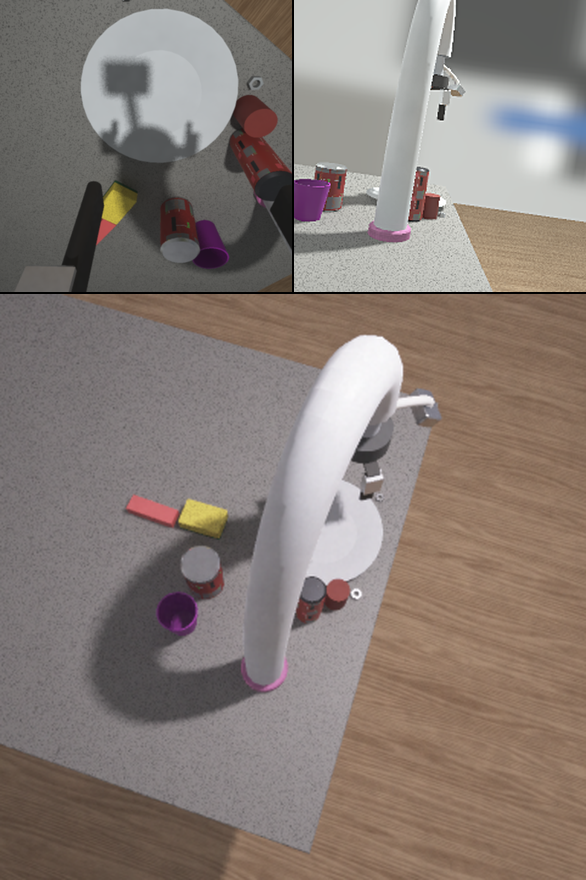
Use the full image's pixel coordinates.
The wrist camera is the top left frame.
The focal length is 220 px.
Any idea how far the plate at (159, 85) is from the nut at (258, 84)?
About 6.1in apart.
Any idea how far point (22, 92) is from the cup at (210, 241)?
About 18.2in apart.
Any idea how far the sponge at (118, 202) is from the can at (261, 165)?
About 11.1in apart.
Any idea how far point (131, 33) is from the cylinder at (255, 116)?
About 8.4in apart.
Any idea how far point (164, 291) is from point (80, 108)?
About 25.1in apart.
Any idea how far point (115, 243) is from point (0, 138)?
About 14.8in apart.
